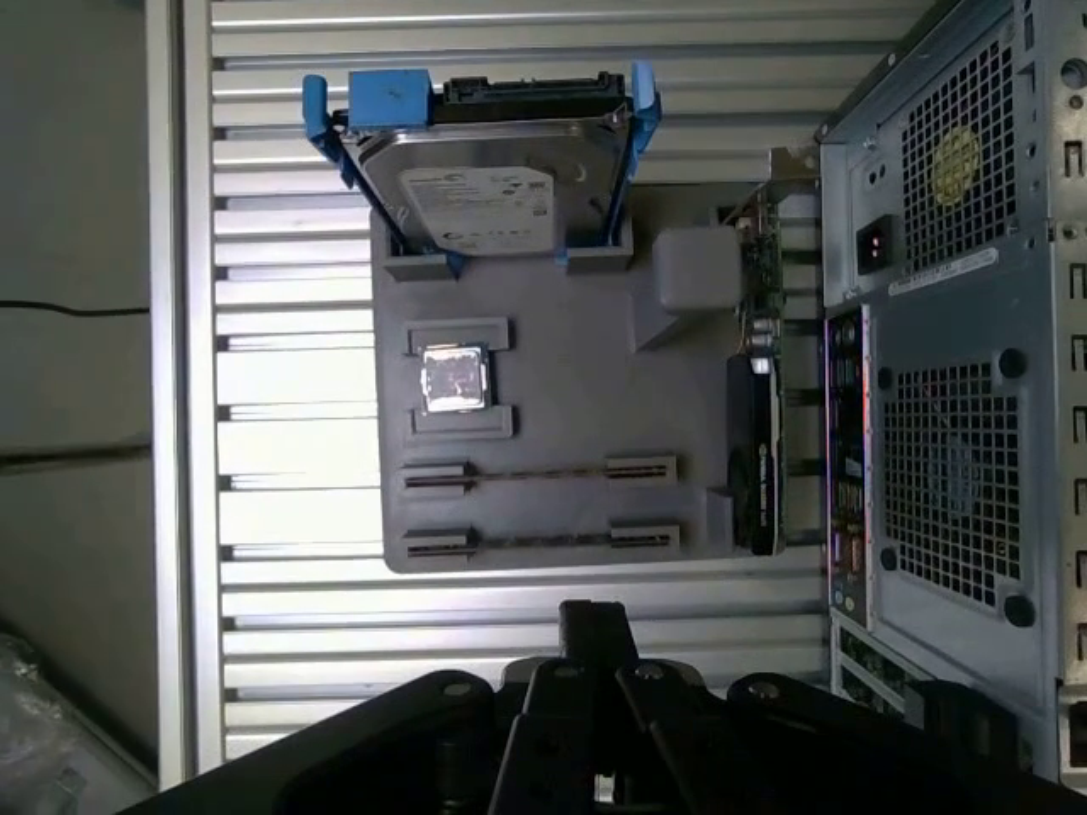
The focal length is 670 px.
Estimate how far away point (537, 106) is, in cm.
22.2
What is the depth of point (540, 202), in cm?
28.6
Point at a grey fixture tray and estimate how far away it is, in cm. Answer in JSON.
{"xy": [559, 367], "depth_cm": 36.6}
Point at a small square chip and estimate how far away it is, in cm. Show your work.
Pixel: (454, 377)
Edges: (456, 345), (456, 411)
Size in pixels = 411 - 345 = 66 px
Physical size ≈ 3.5 cm
Depth = focal length * physical size / size in pixels = 670 * 3.5 / 66 = 35.5 cm
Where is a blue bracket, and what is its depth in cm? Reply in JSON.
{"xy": [389, 99], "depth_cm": 21.7}
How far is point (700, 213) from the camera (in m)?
0.374
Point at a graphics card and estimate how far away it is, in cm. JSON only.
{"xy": [758, 457], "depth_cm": 29.6}
